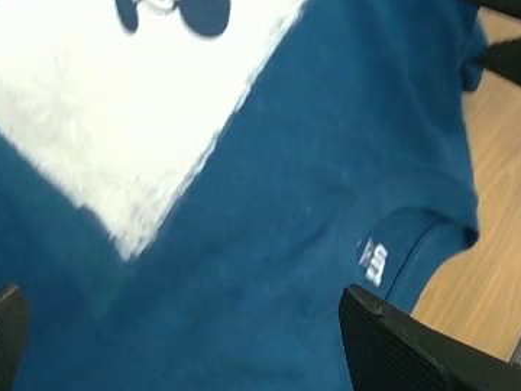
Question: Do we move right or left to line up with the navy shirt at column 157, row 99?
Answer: Easy: left.

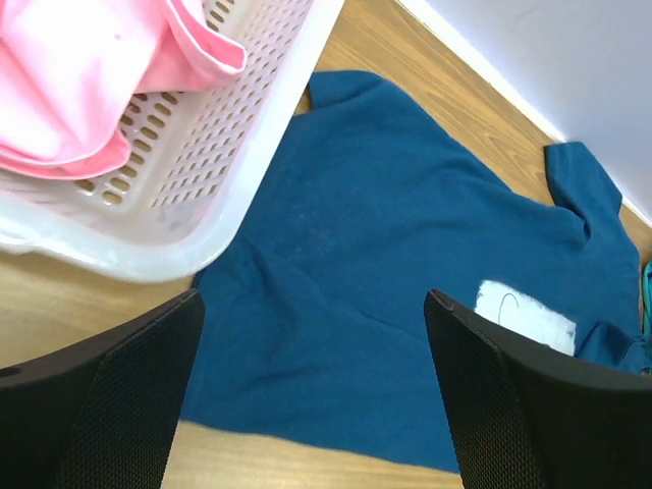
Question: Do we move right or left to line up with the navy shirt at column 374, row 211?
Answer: Easy: right.

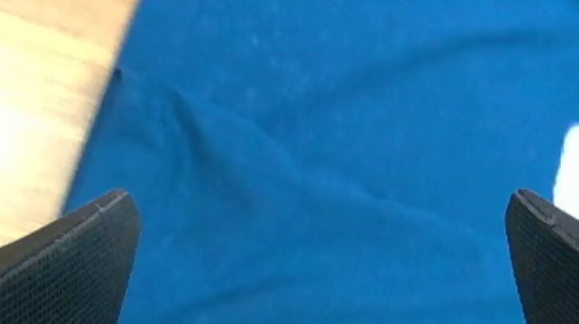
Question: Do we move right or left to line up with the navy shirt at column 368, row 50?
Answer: Easy: right.

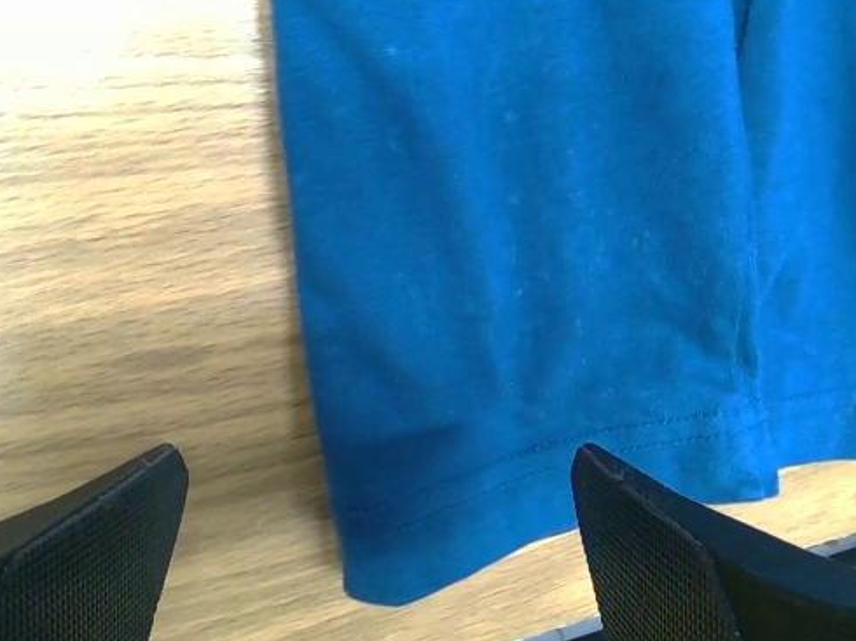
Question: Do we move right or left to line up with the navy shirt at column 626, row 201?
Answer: Easy: right.

